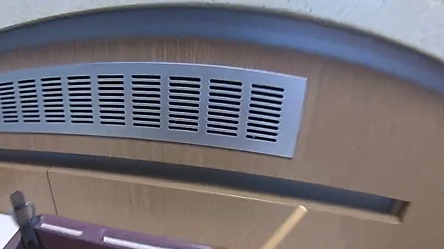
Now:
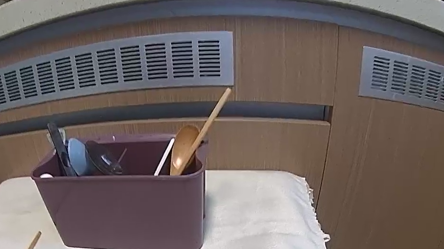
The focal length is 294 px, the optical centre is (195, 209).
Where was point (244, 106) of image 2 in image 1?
[301, 186]
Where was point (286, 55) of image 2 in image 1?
[373, 127]
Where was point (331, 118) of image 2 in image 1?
[404, 216]
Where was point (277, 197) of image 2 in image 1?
out of view
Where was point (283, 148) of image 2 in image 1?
[336, 246]
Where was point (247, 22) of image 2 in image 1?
[330, 67]
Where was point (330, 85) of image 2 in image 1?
[415, 176]
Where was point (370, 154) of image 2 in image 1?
out of view
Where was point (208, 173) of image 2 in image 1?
out of view
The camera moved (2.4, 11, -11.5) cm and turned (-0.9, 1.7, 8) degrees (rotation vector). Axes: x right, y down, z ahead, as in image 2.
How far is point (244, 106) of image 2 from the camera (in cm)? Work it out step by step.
Match in image 1: (301, 186)
Lens distortion: too large to triangulate
Depth ≈ 41.0 cm
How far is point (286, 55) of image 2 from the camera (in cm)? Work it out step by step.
Match in image 1: (373, 127)
Lens distortion: too large to triangulate
Depth ≈ 35.1 cm
